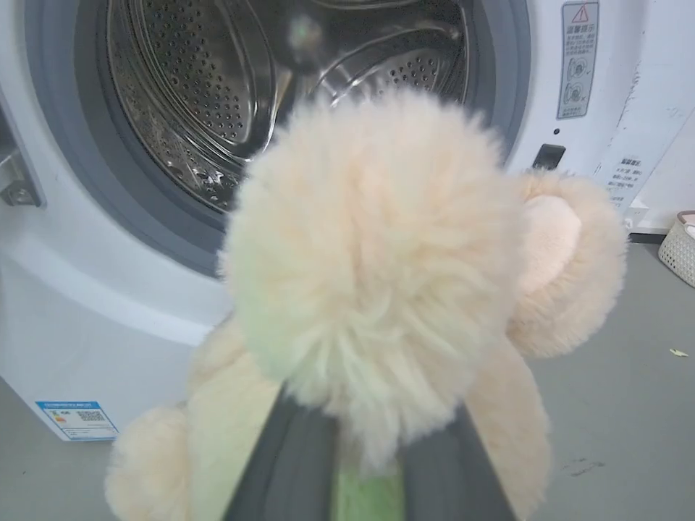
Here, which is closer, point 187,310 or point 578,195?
point 578,195

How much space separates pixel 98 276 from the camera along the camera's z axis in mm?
331

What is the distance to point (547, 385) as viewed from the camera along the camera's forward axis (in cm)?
67.5

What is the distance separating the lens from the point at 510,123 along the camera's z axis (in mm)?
262

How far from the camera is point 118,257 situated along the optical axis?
1.058 feet

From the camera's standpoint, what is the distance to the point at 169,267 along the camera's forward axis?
0.336 m

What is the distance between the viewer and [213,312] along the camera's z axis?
37.5 cm

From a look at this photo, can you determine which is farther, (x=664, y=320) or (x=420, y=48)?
(x=664, y=320)

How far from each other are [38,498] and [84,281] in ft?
1.191

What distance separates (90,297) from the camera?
0.332 m

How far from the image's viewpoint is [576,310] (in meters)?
0.143

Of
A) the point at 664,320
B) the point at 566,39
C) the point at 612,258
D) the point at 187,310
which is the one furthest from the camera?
the point at 664,320

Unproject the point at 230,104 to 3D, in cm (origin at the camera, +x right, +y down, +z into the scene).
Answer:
(-19.6, -25.9, 59.5)

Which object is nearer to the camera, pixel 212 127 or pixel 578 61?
pixel 578 61

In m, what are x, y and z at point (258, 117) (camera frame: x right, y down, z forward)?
(-0.157, -0.248, 0.621)

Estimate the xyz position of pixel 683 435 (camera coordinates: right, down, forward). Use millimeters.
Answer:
(649, 341, 614)

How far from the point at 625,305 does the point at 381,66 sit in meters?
0.860

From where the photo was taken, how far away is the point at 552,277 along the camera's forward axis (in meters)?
0.142

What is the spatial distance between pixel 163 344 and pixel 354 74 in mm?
503

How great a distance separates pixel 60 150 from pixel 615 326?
1048mm

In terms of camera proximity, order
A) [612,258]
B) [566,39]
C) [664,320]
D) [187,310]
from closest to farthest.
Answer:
[612,258], [566,39], [187,310], [664,320]

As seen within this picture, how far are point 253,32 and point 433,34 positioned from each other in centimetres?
29.1

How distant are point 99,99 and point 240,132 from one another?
14.93 inches
